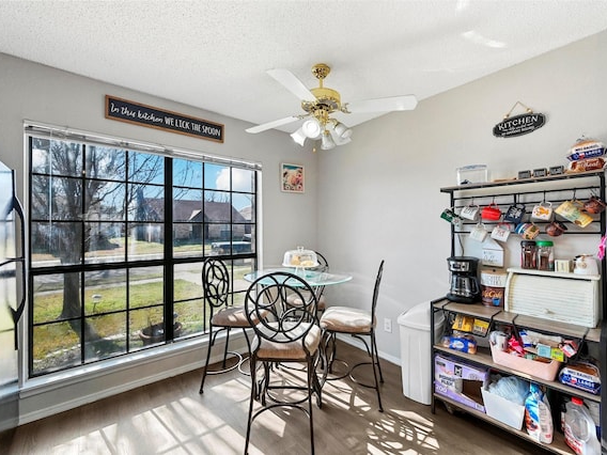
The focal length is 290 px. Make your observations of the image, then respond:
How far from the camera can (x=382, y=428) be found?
1.93 meters

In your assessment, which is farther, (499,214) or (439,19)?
(499,214)

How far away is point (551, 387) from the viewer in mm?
1570

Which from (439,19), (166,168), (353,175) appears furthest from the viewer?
(353,175)

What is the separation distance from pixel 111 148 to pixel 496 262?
10.3 ft

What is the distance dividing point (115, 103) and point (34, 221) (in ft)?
3.55

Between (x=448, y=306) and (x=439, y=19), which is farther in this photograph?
(x=448, y=306)

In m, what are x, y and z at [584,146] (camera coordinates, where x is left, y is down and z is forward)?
(-1.64, -0.47, 1.66)

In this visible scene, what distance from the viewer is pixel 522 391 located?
1.74 m

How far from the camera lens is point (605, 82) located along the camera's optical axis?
1.68 metres

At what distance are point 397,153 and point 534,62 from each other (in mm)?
1184

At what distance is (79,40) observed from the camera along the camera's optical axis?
1831 millimetres

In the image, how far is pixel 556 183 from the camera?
188 cm

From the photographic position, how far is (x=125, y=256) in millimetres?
2572

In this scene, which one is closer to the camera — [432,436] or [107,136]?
[432,436]

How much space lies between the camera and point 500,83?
6.99 feet

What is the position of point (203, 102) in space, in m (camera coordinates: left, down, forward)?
(0.92, -1.16, 2.72)

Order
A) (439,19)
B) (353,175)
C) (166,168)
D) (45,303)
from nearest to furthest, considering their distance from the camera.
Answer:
(439,19), (45,303), (166,168), (353,175)

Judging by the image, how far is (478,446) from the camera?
1.74 metres

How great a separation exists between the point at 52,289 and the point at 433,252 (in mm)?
3051

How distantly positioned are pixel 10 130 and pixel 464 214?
3.25 meters

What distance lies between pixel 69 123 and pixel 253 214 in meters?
1.76

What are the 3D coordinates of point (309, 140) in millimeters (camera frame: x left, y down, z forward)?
(-80, -1098, 3681)
